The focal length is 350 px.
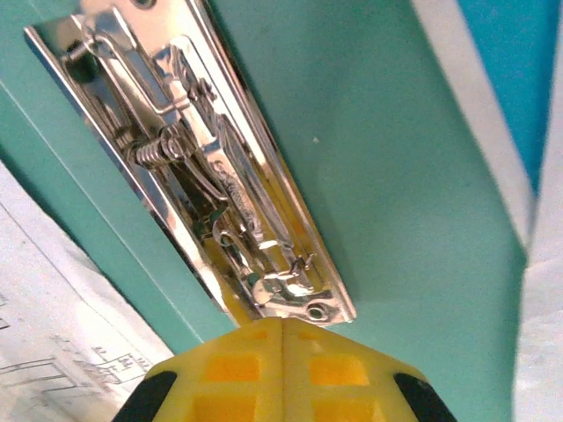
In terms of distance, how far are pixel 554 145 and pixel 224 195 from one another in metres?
0.07

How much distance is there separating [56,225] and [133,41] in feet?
0.22

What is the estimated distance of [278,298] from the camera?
0.324 ft

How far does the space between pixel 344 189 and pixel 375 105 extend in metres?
0.02

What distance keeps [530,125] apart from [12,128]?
120 mm

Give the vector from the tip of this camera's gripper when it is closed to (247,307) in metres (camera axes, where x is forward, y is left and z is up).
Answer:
(0.007, 0.011, 0.006)

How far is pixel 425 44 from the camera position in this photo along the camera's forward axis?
62 millimetres

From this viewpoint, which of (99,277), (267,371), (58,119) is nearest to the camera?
(267,371)

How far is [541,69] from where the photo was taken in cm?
6.0

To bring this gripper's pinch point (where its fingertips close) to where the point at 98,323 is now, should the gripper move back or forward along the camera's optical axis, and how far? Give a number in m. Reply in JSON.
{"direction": "forward", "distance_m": 0.035}

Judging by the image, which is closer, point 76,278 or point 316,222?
point 316,222

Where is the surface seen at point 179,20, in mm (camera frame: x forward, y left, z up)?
(65, 19, 36)

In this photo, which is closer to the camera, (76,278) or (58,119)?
(58,119)

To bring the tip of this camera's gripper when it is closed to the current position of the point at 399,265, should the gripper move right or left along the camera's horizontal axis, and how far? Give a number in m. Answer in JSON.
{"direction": "right", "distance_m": 0.029}

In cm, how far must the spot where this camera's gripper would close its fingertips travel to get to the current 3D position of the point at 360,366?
3.0

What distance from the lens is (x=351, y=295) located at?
0.10 m

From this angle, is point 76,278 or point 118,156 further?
point 76,278

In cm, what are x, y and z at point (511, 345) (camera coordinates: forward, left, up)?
(9.6, -6.5, -3.8)

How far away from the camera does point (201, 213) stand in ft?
0.28

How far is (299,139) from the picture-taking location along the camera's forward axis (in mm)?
76

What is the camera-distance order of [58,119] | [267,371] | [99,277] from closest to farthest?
[267,371] < [58,119] < [99,277]

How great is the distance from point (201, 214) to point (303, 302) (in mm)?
38

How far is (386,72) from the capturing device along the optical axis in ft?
0.21

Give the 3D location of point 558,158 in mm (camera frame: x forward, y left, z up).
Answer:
(67, -55, 10)

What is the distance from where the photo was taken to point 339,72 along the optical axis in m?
0.07

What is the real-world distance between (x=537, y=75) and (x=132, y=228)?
101mm

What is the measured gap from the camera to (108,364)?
14.3 centimetres
